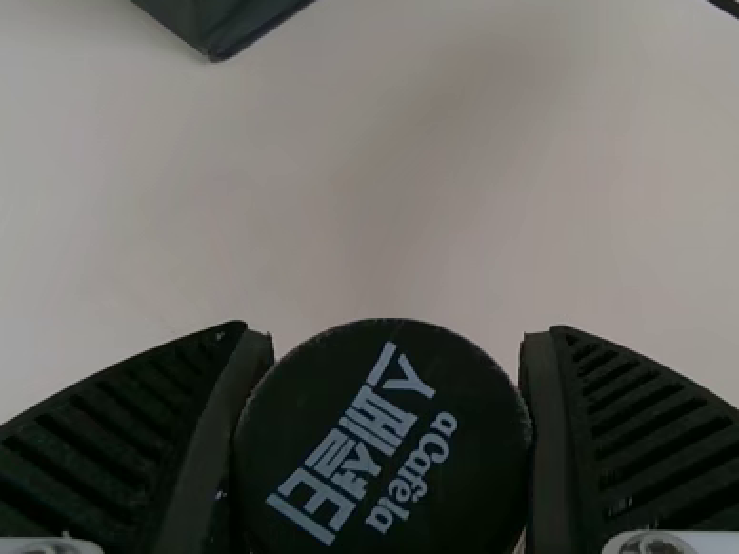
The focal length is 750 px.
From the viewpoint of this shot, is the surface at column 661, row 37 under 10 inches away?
No
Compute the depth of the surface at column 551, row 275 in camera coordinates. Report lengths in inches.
The camera sees the surface at column 551, row 275 at a depth of 14.9 inches.
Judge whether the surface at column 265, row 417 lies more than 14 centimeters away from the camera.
No
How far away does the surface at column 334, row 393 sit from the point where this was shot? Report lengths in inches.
Measured from the camera, the surface at column 334, row 393 is 4.0 inches away.
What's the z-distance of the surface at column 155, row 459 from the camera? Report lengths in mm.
Relative to the camera, the surface at column 155, row 459 sits at a depth of 94 millimeters.
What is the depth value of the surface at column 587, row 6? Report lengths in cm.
In this image, the depth of the surface at column 587, row 6 is roughly 48.1 centimeters.
